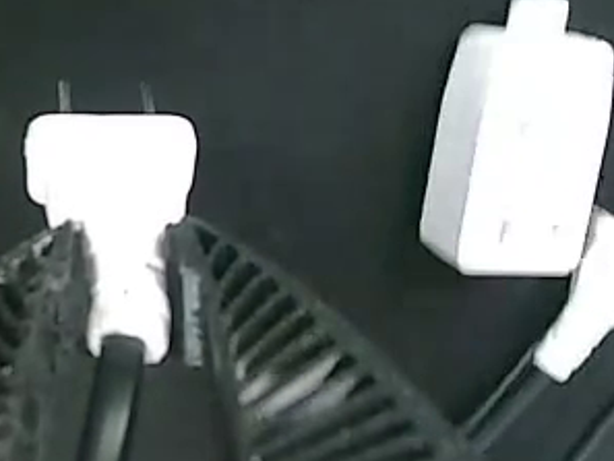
Is the corded socket at (x=515, y=154) nearer the camera than the white two-prong plug at (x=110, y=172) is? (yes/no)
Answer:
No
Say which is nearer to the lens: pixel (x=395, y=441) or pixel (x=331, y=259).
Answer:
Pixel (x=395, y=441)
camera to pixel (x=375, y=437) longer than camera to pixel (x=579, y=168)? (yes/no)
Answer:
No
i need the depth for pixel (x=220, y=58)
(in mm)
Answer:
185 mm
Find the depth of pixel (x=325, y=46). (in mm)
Answer:
191 mm
What distance is pixel (x=323, y=42) from the camera at? (in mm)
Answer:
190 mm
